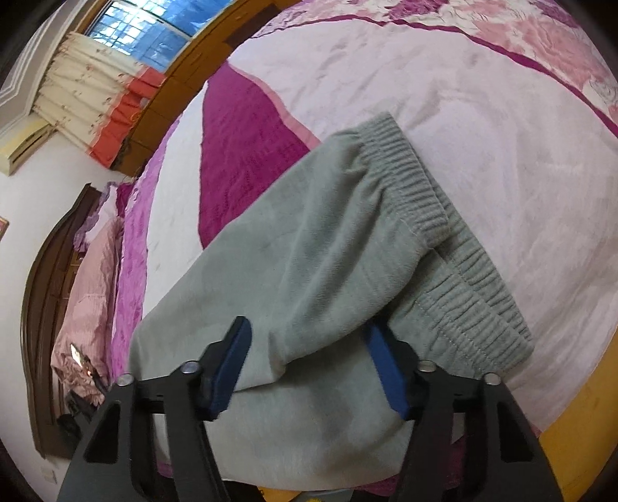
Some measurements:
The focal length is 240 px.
Query: which one is more distant the spot at pixel (247,298) or the spot at pixel (328,266)
Result: the spot at pixel (247,298)
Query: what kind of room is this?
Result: a bedroom
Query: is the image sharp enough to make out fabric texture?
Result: Yes, the ribbed knit in the foreground is clearly visible.
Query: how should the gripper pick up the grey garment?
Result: pinch a raised fold, lift slowly
